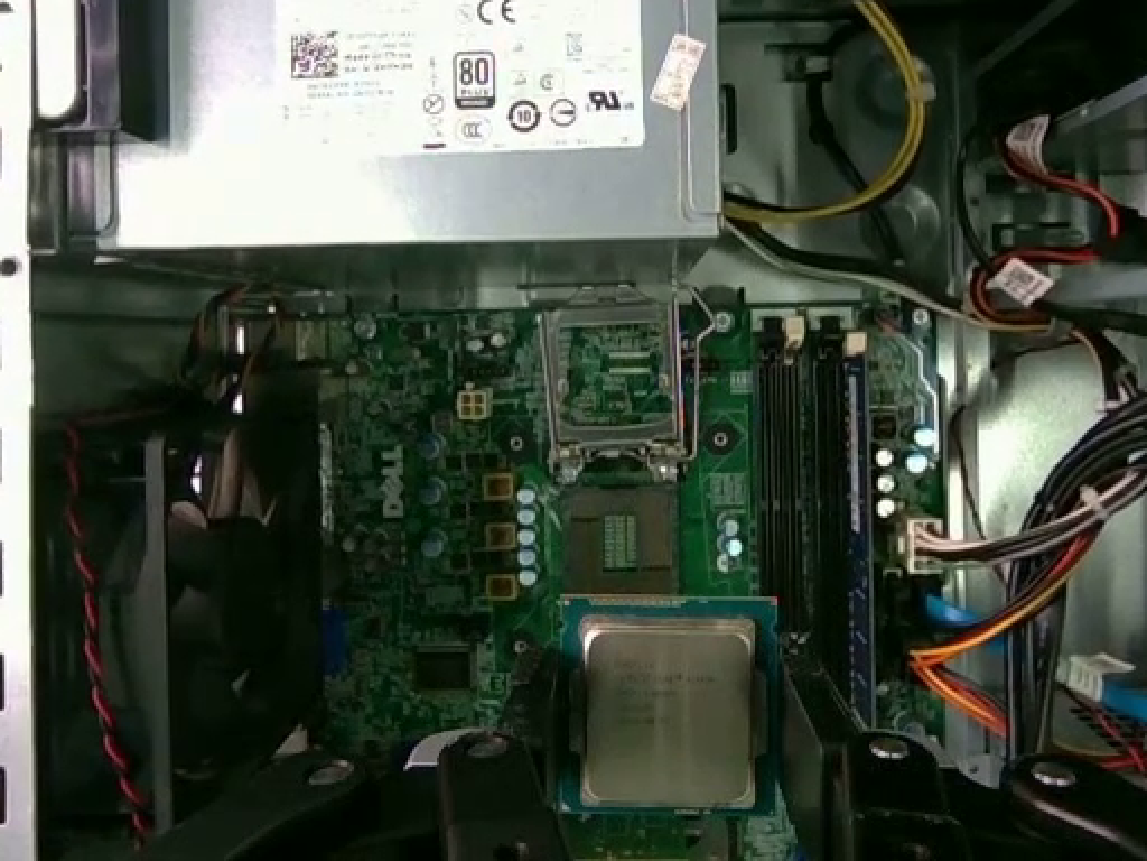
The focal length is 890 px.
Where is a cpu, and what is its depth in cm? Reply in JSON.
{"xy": [668, 702], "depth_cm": 14.9}
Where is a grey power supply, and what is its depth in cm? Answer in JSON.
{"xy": [417, 57], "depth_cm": 18.7}
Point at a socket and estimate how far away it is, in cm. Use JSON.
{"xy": [621, 537], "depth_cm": 32.6}
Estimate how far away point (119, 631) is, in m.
0.186
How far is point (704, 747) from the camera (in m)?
0.149
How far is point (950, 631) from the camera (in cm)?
28.6
